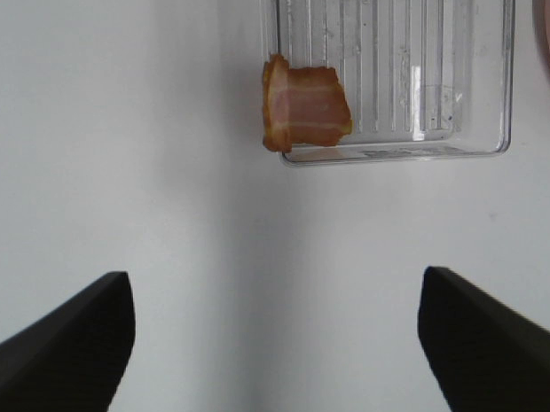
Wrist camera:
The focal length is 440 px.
Operator: What's the range from the camera to the bacon at <304, 108>?
Robot: 27.3 centimetres
Operator: Estimate the distance between the camera and the spot at pixel <468, 50>.
Robot: 28.8 centimetres
Operator: Roughly how far is the spot at pixel <433, 277> from the bacon at <304, 108> in the actual scene?
Robot: 18.0 centimetres
